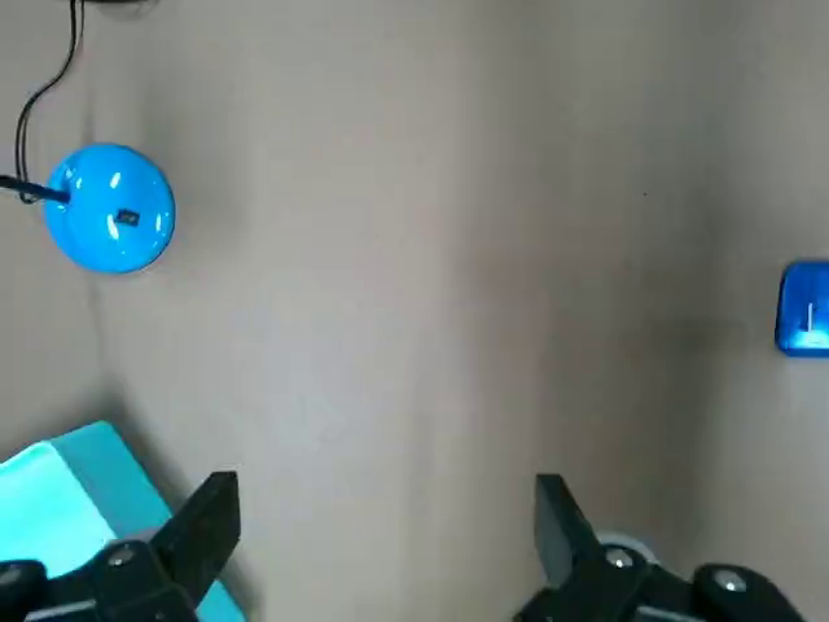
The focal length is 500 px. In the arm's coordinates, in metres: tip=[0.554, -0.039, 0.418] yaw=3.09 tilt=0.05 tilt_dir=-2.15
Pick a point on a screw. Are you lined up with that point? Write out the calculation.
Screw: pixel (727, 579)
Spot straight below the gripper: (406, 330)
Error right in the image: about 0.063 m
Error up in the image: about 0.009 m (as if seen from straight overhead; perspective puts the point's pixel below the landing spot)
Image right, in the arm's axes = (cos(yaw), sin(yaw)) = (cos(3.09), sin(3.09)) = (-0.999, 0.052)
Image up, in the arm's axes = (-sin(yaw), cos(yaw)) = (-0.052, -0.999)
Move = error right * image right + error up * image up = 0.063 * (-0.999, 0.052) + 0.009 * (-0.052, -0.999) = (-0.063, -0.006) m
Target = tip + move = (0.554, -0.039) + (-0.063, -0.006) = (0.491, -0.045) m
Length of the move = sqrt((-0.063)^2 + (-0.006)^2) = 0.063 m
Lined up (within 0.02 m)? 0.063 >= 0.02, so no
